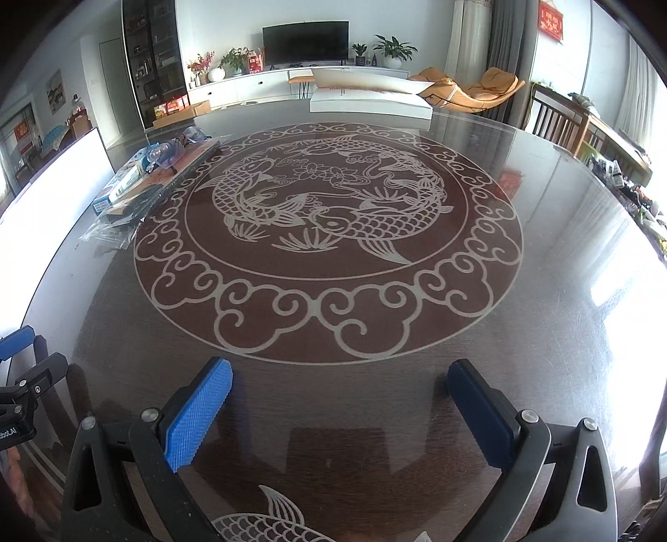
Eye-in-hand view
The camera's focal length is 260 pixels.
**For my depth test, please say which of the spot at pixel (399, 269) and the spot at pixel (223, 323) is the farther object.**
spot at pixel (399, 269)

**how far away is the spot at pixel (486, 474) from the camera in this shot
In cm, please. Number only.**
8

**how far away is the spot at pixel (486, 474) from the spot at pixel (399, 269)
In cm, please. Number only.**
13

**Given the spot at pixel (278, 297) and the spot at pixel (376, 120), return the one farther from the camera.**
spot at pixel (376, 120)

**hey which is further back, the spot at pixel (535, 260) or the spot at pixel (453, 432)**
spot at pixel (535, 260)

**How far does the spot at pixel (223, 323) sit from the spot at pixel (535, 260) (cm)? Number only.**
23

**Please determine how far apart the spot at pixel (453, 432) and the spot at pixel (376, 120) are. In cm, please. Number only.**
39

